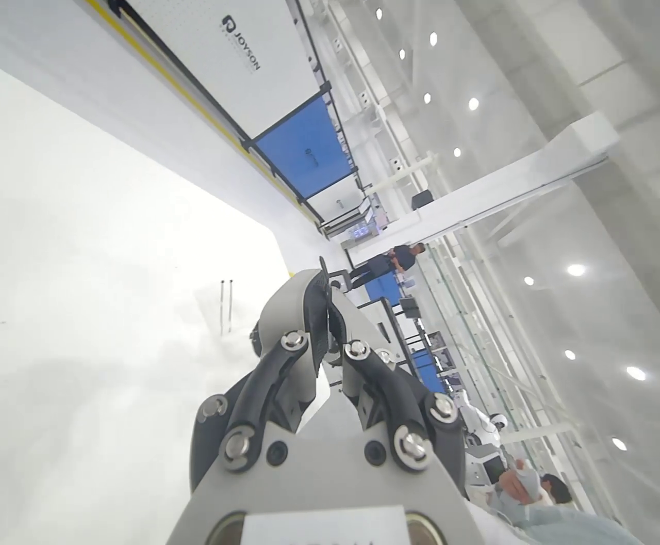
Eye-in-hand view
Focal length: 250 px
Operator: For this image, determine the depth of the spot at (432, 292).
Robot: 185.2 inches.
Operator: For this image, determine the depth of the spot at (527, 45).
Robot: 96.2 inches.
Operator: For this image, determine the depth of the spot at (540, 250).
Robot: 128.2 inches.
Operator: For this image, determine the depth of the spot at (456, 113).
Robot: 141.7 inches.
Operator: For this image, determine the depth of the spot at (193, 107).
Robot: 71.2 inches.
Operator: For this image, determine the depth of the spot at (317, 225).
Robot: 144.7 inches.
